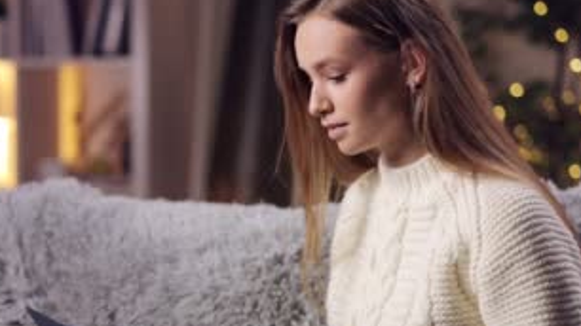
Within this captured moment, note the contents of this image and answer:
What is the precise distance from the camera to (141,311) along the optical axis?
199cm

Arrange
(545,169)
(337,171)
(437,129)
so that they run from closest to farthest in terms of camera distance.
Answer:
(437,129)
(337,171)
(545,169)

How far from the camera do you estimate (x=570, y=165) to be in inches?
154

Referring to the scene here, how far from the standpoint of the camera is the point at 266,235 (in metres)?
2.00

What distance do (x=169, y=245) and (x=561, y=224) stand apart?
759 mm

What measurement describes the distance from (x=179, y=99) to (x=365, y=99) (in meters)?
2.85

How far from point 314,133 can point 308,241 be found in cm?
19

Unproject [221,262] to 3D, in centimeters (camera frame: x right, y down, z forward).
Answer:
(-10, 14, 199)

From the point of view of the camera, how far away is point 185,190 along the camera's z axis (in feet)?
14.2

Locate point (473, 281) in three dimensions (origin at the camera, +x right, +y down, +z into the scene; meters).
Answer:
(0.19, 0.12, 1.44)

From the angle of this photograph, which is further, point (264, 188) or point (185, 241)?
point (264, 188)

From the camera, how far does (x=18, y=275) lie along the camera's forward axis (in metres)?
2.03

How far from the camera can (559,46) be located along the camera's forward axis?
4.01 m

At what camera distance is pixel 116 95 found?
4365 millimetres

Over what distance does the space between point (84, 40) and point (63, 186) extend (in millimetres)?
2052

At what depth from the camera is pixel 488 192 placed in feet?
4.77

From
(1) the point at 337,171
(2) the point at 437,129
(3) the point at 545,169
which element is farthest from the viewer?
(3) the point at 545,169

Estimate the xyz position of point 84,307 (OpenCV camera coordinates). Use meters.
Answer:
(-0.30, 0.21, 2.01)

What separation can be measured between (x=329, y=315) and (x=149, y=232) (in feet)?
1.39

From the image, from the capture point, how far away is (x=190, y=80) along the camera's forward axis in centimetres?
441

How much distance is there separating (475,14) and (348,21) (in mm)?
2655

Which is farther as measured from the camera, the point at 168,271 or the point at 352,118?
the point at 168,271
